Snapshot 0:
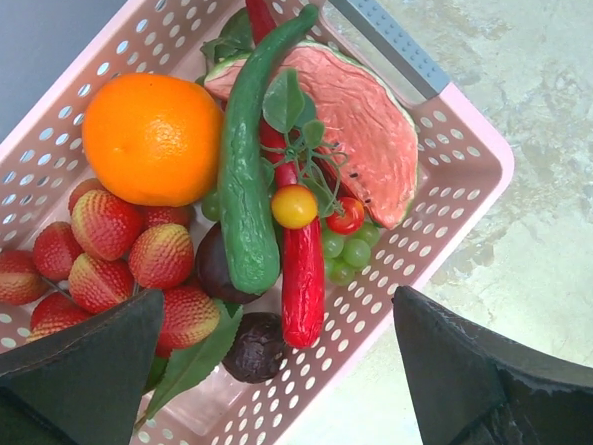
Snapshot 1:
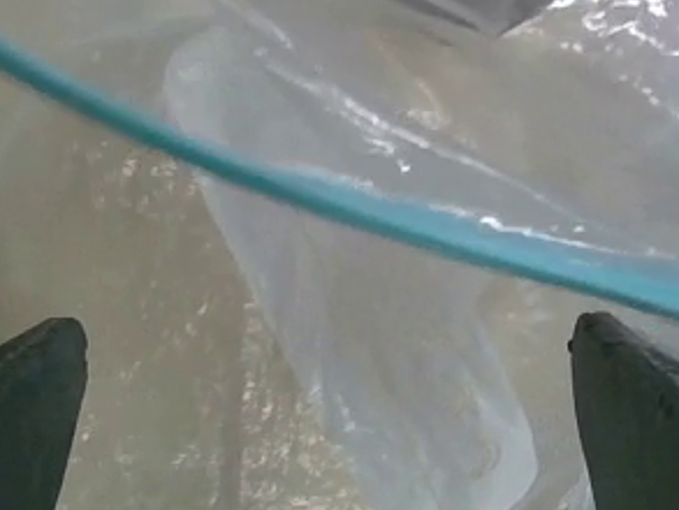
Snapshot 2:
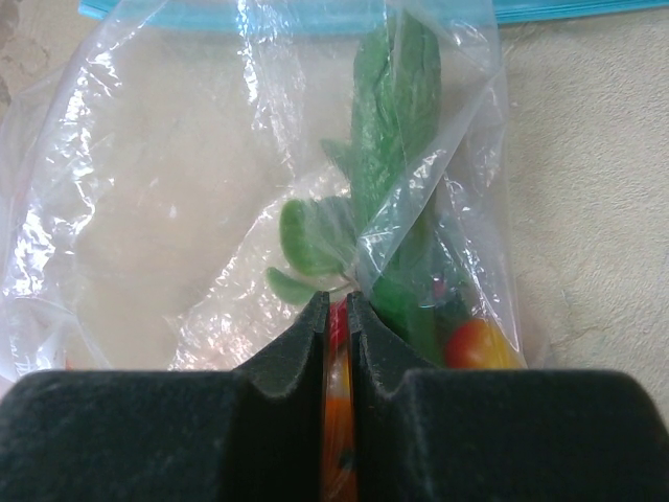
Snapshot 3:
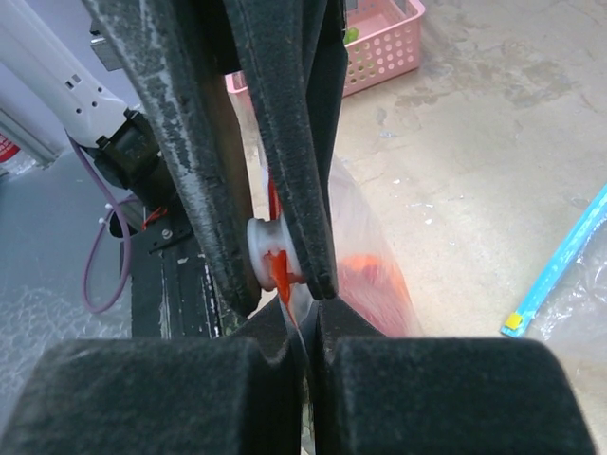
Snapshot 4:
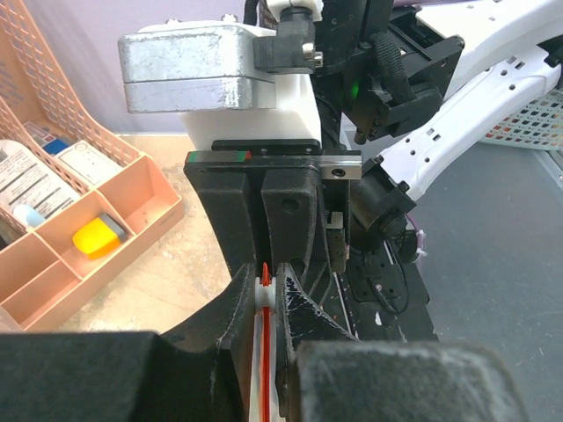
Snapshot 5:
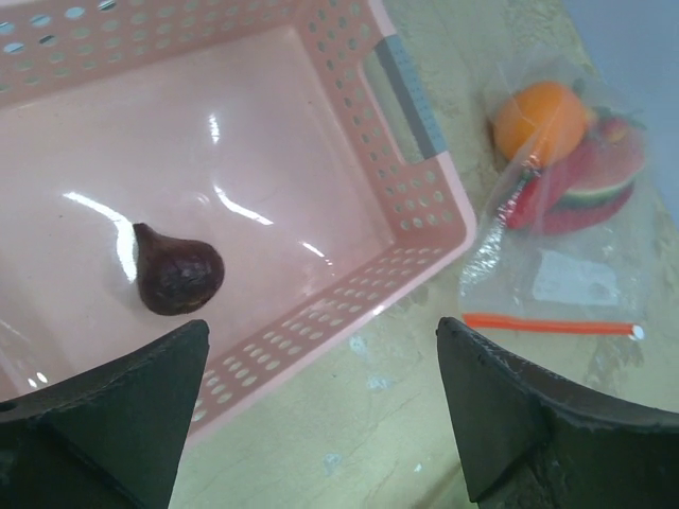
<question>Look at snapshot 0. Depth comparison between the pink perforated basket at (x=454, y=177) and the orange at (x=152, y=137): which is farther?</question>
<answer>the pink perforated basket</answer>
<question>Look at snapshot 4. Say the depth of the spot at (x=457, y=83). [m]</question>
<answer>0.263 m</answer>
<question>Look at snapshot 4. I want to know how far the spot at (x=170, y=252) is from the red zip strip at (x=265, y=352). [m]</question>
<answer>0.384 m</answer>
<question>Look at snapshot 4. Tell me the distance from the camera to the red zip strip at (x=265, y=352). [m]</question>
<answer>0.129 m</answer>
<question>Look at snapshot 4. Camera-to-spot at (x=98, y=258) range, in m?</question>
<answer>0.428 m</answer>
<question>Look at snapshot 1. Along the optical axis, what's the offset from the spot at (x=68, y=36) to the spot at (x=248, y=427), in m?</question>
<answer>0.050 m</answer>
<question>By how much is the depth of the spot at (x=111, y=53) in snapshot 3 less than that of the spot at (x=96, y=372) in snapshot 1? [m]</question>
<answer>0.068 m</answer>
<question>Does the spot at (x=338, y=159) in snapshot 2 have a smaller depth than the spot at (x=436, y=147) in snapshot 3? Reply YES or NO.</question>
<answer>YES</answer>
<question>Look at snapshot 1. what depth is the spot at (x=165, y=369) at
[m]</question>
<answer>0.191 m</answer>
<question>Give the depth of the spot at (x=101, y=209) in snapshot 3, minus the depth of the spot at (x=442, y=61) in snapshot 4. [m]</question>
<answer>0.381 m</answer>
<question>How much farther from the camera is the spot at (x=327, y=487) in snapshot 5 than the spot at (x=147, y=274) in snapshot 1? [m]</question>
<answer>0.129 m</answer>
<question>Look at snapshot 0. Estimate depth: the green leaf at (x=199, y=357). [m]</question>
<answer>0.223 m</answer>
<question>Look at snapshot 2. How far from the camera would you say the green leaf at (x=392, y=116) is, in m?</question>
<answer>0.138 m</answer>
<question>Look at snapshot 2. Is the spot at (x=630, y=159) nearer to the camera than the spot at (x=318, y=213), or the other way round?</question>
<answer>the spot at (x=630, y=159)</answer>
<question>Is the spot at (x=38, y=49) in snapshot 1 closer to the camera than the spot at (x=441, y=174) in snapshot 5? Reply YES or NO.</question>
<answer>YES</answer>
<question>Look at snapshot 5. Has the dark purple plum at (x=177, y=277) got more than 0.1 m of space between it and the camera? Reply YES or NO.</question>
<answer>YES</answer>
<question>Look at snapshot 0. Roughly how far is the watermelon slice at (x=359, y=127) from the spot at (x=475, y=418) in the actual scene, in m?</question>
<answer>0.184 m</answer>
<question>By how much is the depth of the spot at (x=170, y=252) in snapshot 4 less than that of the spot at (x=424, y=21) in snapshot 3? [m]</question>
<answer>0.145 m</answer>
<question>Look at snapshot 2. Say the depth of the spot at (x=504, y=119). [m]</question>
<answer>0.142 m</answer>
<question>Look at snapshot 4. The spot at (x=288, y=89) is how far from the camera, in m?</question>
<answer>0.128 m</answer>
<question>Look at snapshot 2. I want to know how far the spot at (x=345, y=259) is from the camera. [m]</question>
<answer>0.162 m</answer>
